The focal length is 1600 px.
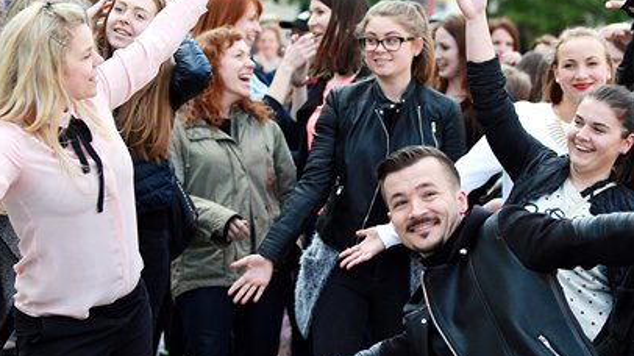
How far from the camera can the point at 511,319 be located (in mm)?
4339

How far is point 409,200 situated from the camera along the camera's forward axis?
476 cm

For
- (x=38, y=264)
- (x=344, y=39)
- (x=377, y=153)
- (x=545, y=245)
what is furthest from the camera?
(x=344, y=39)

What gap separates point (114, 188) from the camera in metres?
5.21

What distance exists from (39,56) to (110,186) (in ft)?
1.55

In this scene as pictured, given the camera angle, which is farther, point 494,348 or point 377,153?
point 377,153

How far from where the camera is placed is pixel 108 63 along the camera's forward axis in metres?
5.62

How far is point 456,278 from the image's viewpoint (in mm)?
4543

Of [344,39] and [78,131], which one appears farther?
[344,39]

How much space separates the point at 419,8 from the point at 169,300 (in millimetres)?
1707

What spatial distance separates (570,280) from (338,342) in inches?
48.1

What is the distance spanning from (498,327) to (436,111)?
2.61 meters

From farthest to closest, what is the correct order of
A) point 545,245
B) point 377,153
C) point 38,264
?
point 377,153 > point 38,264 > point 545,245

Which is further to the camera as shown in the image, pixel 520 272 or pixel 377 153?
pixel 377 153

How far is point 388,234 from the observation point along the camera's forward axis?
20.8 ft

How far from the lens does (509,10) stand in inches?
1454

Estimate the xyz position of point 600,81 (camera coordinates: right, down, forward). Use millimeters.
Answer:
(1244, -422, 7019)

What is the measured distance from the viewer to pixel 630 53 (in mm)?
7292

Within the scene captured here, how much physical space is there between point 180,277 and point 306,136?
1068 millimetres

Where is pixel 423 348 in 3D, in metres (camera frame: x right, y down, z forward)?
(0.30, 0.48, 4.53)

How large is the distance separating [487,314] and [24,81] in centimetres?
167

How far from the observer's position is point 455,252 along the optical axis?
15.0 feet

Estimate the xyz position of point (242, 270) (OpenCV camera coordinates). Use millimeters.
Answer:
(-332, 416, 7189)
